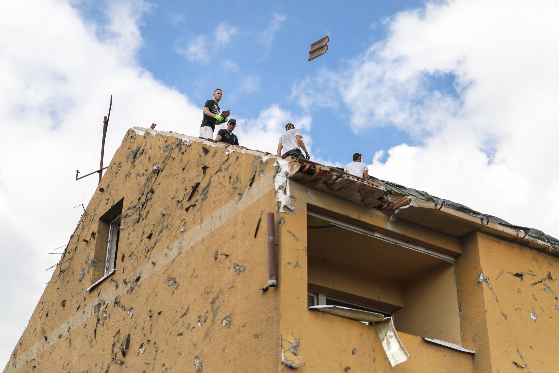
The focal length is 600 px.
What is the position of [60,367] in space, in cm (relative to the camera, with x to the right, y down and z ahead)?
(-389, 322, 1070)

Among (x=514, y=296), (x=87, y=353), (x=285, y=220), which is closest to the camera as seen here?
(x=285, y=220)

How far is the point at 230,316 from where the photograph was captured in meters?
7.03

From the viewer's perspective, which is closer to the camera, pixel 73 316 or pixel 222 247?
pixel 222 247

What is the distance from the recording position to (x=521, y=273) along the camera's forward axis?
862 centimetres

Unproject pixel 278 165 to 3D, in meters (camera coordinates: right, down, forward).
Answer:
(-0.02, -0.25, 7.25)

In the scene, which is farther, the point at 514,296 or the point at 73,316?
the point at 73,316

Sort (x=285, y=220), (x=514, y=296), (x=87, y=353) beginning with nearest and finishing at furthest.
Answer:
(x=285, y=220), (x=514, y=296), (x=87, y=353)

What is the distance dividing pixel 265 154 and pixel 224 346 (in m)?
2.39

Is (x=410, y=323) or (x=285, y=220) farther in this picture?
(x=410, y=323)

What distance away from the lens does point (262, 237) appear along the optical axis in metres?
6.96

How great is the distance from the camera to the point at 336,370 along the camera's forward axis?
647 centimetres

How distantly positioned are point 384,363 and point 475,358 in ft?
5.44

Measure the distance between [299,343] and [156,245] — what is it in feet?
12.2

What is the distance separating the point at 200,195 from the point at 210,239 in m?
0.92

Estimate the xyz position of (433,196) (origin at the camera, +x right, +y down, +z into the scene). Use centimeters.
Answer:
(225, 15, 884)

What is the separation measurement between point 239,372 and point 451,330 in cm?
330

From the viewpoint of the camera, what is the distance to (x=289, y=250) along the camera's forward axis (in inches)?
265

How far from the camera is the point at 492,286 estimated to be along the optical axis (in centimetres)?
819

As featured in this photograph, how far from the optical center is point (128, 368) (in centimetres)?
876

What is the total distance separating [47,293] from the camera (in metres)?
12.6

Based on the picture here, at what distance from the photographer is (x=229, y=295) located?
7191mm

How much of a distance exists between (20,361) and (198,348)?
6.95m
